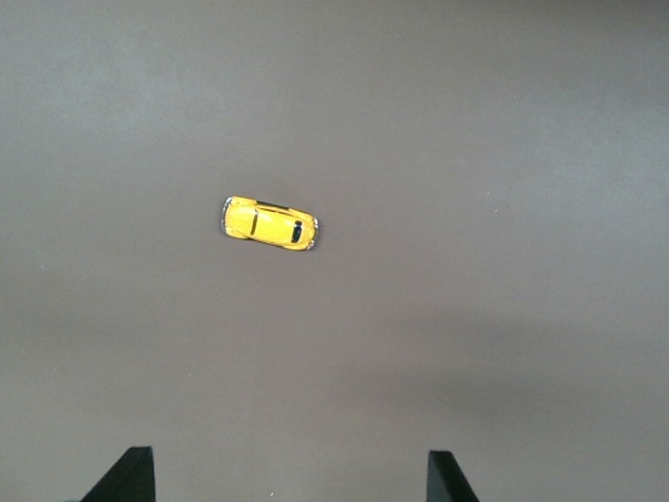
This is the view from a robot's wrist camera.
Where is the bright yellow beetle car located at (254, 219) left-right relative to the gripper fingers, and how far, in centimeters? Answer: 6.7 centimeters to the left
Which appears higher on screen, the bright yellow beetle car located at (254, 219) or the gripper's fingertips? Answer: the bright yellow beetle car located at (254, 219)
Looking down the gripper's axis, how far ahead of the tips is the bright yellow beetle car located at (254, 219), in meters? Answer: 0.382 meters
